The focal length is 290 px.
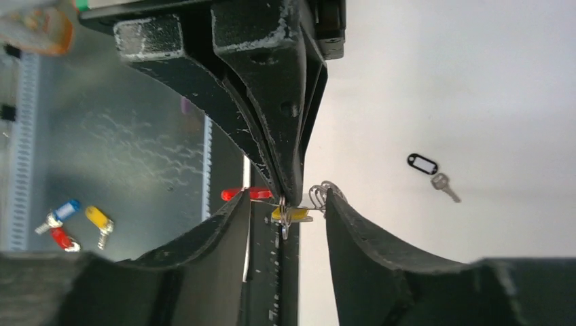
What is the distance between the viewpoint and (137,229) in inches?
19.78

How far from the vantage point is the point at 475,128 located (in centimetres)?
45.1

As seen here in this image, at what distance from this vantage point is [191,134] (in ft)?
1.64

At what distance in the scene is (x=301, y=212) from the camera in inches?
7.25

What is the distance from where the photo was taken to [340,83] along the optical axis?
48.2 centimetres

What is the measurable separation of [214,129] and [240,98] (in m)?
0.41

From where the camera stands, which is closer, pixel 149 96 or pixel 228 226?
pixel 228 226

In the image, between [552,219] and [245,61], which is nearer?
[245,61]

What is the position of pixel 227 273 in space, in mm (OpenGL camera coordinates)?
(-20, -35, -94)

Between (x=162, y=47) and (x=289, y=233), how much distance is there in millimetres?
429

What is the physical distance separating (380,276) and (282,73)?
0.189ft

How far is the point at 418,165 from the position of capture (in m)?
0.46

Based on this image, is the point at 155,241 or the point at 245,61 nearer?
the point at 245,61

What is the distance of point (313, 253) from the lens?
47.1cm

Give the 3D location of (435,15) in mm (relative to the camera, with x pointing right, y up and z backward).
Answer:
(235, 239, -470)

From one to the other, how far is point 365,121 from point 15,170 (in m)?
0.64

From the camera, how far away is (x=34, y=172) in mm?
534

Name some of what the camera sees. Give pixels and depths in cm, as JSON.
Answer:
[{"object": "black-tagged key", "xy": [424, 165], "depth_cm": 45.4}, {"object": "yellow-tagged key", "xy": [291, 214], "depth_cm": 17.8}]
